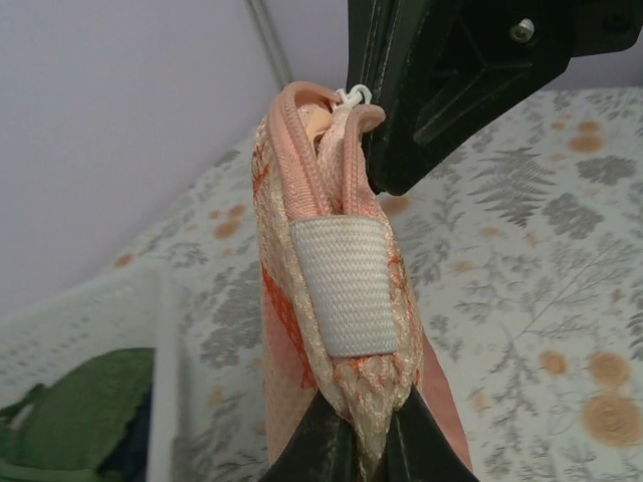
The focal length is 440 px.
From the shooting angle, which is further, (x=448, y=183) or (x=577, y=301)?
(x=448, y=183)

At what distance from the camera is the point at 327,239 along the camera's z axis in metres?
0.07

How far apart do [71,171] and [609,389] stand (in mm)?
660

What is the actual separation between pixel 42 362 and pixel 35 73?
1.151 ft

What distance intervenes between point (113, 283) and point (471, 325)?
0.34 meters

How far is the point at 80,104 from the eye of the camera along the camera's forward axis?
608 mm

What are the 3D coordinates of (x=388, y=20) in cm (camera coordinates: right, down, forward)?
(1.9, -6.2, 12.0)

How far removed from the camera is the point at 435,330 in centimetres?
39.0

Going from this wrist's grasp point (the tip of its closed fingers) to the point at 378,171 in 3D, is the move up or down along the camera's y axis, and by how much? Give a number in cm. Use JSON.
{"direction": "up", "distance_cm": 5.3}

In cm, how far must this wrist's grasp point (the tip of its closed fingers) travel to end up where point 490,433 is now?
26.6

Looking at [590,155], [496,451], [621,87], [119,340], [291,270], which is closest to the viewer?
[291,270]

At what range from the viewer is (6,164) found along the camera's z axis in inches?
21.53

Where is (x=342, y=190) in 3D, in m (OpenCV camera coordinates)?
(0.004, -0.009, 0.081)

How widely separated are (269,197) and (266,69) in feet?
2.90

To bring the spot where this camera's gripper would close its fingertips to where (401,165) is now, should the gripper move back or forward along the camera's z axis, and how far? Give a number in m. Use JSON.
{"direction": "forward", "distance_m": 0.027}

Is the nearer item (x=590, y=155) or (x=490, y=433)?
(x=490, y=433)

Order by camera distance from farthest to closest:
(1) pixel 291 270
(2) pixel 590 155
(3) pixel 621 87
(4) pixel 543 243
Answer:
1. (3) pixel 621 87
2. (2) pixel 590 155
3. (4) pixel 543 243
4. (1) pixel 291 270

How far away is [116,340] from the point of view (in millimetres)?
453

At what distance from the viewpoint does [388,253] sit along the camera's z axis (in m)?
0.08

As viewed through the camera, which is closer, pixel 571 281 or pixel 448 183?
pixel 571 281

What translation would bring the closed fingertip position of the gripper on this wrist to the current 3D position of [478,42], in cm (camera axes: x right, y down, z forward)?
(3.9, -9.6, 3.7)

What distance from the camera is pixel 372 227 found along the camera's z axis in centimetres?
7.5

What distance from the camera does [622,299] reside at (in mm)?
349

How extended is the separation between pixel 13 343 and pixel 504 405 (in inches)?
17.66

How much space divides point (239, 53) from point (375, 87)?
31.28 inches

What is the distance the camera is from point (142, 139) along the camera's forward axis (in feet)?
2.26

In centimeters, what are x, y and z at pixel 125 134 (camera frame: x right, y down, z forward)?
(-28.8, -15.8, 66.5)
